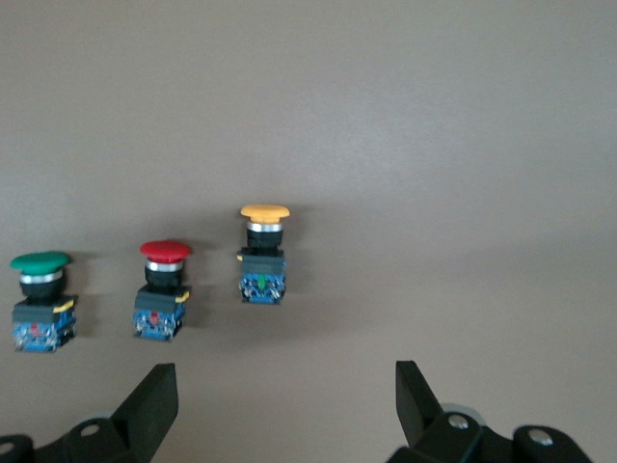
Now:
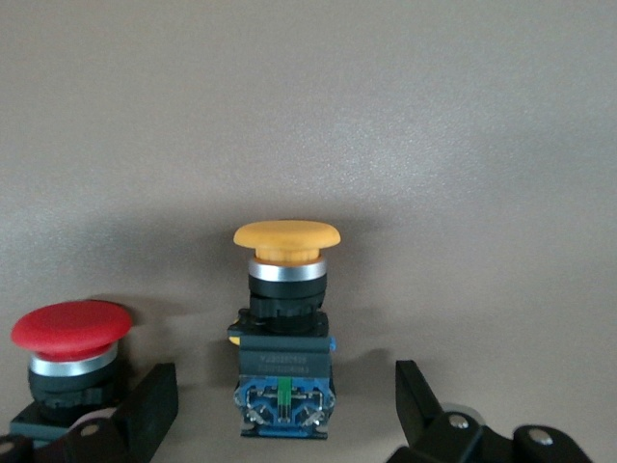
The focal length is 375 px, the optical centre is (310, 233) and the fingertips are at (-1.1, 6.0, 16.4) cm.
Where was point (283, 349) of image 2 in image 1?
[262, 262]
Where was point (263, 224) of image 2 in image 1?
[254, 205]
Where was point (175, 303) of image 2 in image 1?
[210, 244]
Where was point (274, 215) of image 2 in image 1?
[259, 201]
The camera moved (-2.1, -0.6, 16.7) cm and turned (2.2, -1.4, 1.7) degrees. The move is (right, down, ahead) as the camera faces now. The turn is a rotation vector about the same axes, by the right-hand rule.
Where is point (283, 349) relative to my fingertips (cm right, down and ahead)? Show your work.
Same point in image 1: (262, 262)
Lens distortion: small
Without the rotation = (262, 262) rotated by (-2.2, 1.4, -1.7) degrees = (272, 278)
Disparity in y = 278 − 349 = -71 px
Pixels from centre = 278 − 233 = 45 px
Depth = (focal length × move down − pixels from centre × move ahead) ÷ disparity = (375 × (-0.6) − 45 × 16.7) ÷ (-71) = (-225 − 751.5) ÷ (-71) = -976.5 ÷ (-71) = 13.8 cm
Right of the camera = (x − centre x) × depth ÷ focal length = (283 − 310) × 13.8 ÷ 375 = -1.0 cm
Down from the camera = (y − centre y) × depth ÷ focal length = (349 − 233) × 13.8 ÷ 375 = 4.3 cm
Offset = (right, down, depth) − fingertips = (-1.0, 4.3, 13.8) − (-1.1, 6.0, 16.4) = (0.1, -1.7, -2.6) cm
Between the fingers? no
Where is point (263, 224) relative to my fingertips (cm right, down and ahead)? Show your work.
Same point in image 1: (254, 205)
Lens distortion: small
Without the rotation = (254, 205) rotated by (-2.2, 1.4, -1.7) degrees = (263, 221)
Disparity in y = 221 − 224 = -3 px, too small to triangulate
Depth by eye ≈ 14.9 cm
Right of the camera = (x − centre x) × depth ÷ focal length = (263 − 310) × 14.9 ÷ 375 = -1.9 cm
Down from the camera = (y − centre y) × depth ÷ focal length = (224 − 233) × 14.9 ÷ 375 = -0.4 cm
Offset = (right, down, depth) − fingertips = (-1.9, -0.4, 14.9) − (-1.1, 6.0, 16.4) = (-0.8, -6.4, -1.5) cm
Between the fingers? no
